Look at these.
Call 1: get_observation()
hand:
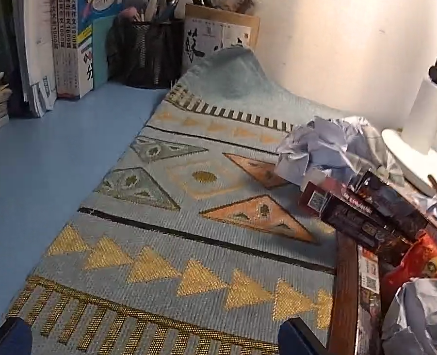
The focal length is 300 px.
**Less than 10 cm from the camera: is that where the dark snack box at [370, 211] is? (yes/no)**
no

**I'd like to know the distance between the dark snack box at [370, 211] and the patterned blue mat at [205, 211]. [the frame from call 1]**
11.1 cm

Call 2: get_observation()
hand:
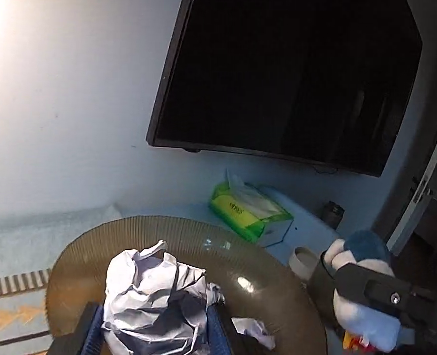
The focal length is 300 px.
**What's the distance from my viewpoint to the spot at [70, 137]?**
35.0 cm

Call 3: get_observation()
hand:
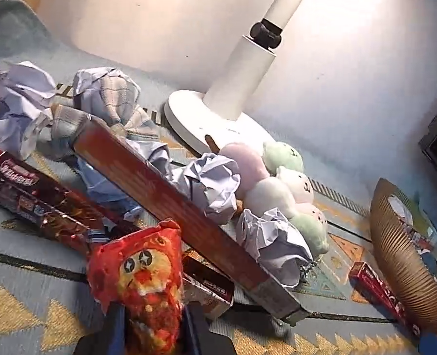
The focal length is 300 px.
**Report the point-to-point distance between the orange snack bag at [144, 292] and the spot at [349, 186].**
49.5 cm

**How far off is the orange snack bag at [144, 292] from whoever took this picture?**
10.6 cm

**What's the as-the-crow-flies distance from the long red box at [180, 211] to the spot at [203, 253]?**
2.6 cm

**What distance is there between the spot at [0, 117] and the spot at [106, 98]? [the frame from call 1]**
13.4 cm

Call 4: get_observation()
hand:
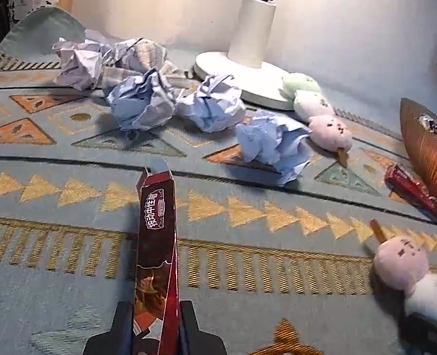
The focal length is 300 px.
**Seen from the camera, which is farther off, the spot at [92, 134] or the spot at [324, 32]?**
the spot at [324, 32]

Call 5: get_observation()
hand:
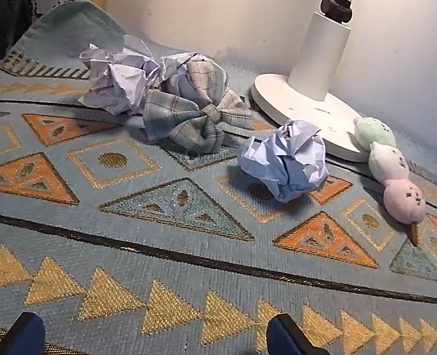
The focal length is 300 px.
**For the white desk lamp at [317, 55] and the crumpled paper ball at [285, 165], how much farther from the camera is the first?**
12.6 cm

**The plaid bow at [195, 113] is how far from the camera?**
20.7 cm

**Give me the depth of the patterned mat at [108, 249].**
13.4 cm

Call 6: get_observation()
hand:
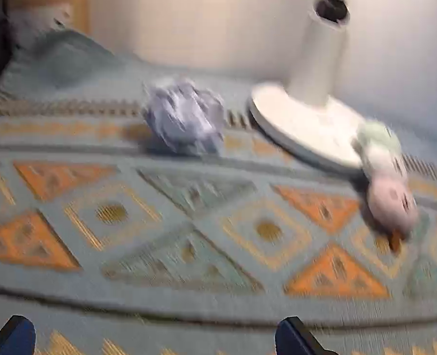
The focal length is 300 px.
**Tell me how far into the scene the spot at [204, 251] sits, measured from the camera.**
17.1 cm

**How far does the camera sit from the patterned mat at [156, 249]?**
16.5 cm

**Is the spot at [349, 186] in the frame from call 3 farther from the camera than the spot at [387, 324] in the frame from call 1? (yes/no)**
yes

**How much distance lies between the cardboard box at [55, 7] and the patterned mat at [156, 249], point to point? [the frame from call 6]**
26.7 cm

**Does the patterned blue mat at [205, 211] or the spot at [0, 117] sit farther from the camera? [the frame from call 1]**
the spot at [0, 117]

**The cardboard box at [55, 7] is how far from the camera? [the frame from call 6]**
24.0 cm

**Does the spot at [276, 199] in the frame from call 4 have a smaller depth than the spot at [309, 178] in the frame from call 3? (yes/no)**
yes

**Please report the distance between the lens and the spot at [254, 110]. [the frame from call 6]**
29.1 cm

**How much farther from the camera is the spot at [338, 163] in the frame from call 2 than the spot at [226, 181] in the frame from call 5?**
44.6 cm

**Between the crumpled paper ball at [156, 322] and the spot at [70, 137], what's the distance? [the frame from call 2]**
32.4 cm

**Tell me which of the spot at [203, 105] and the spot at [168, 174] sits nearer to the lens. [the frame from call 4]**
the spot at [168, 174]

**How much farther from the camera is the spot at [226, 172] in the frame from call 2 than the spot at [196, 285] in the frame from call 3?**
44.3 cm

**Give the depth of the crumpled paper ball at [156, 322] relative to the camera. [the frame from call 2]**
9.4 cm

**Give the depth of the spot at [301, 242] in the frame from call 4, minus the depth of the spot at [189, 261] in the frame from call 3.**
3.9 cm

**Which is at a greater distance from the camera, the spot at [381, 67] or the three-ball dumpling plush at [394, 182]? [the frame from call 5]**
the spot at [381, 67]

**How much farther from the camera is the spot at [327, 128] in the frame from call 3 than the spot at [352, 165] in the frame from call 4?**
19.6 cm

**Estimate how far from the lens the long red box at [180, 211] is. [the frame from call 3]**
13.9 cm

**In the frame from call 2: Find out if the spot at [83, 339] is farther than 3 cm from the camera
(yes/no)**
yes

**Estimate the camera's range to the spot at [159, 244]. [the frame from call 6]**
16.9 cm

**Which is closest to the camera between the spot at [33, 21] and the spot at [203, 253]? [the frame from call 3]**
the spot at [203, 253]

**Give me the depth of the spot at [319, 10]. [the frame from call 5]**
34.5 cm

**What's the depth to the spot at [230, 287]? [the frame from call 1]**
15.3 cm

